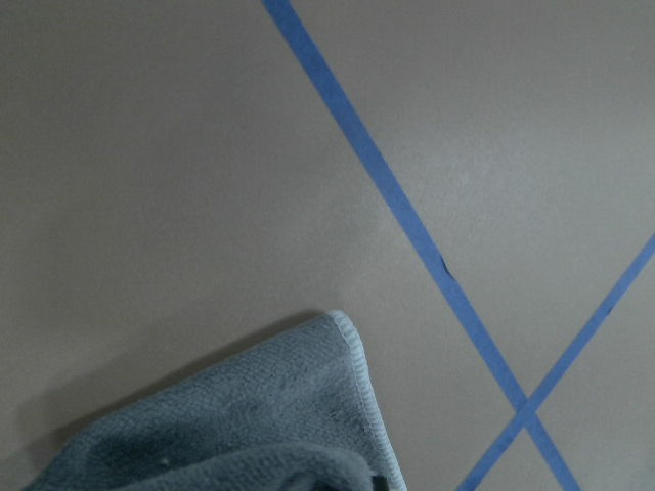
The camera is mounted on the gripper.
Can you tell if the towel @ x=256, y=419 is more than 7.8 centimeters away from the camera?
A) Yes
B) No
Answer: A
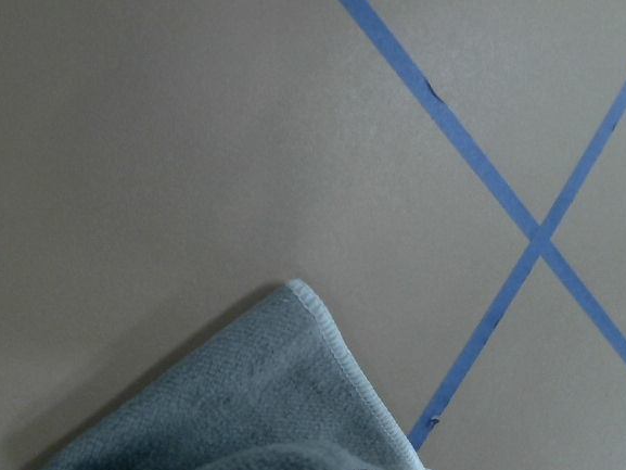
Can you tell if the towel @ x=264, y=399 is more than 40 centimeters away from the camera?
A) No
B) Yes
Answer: A
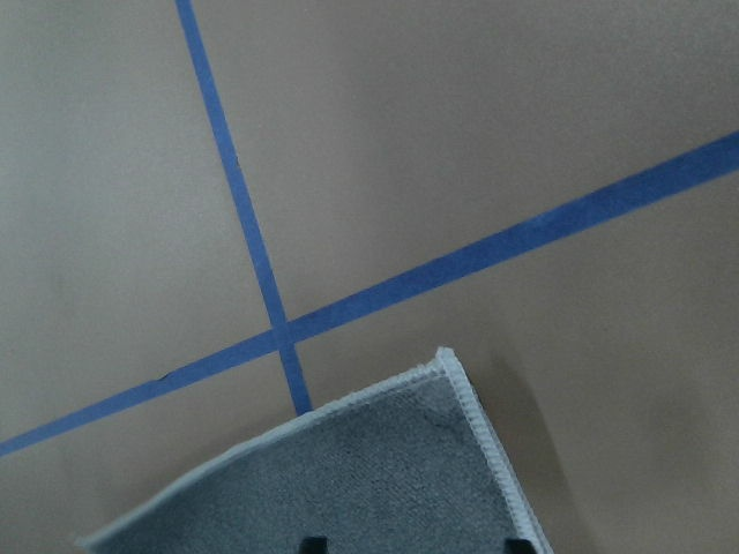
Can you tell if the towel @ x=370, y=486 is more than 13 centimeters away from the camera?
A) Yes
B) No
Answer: A
